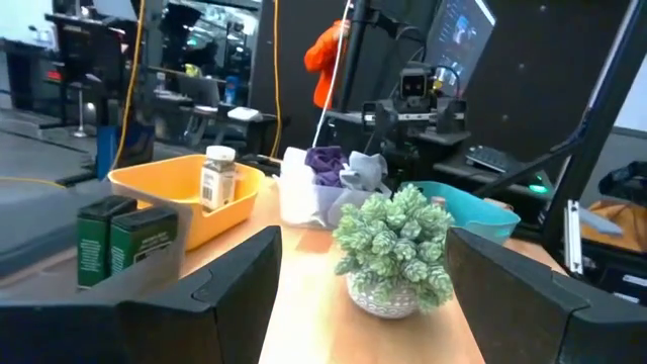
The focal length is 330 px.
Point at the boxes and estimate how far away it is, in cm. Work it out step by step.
Position in the image: (127, 243)
Edges: (128, 213), (149, 253)
Span in pixels = sqrt((149 - 128)^2 + (253 - 213)^2) = 45 px
Real span ≈ 4.5 cm
Distance = focal length * real span / span in pixels = 330 * 4.5 / 45 = 33.0 cm
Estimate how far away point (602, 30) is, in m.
2.32
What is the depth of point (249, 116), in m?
2.20
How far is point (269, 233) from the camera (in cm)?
9.9
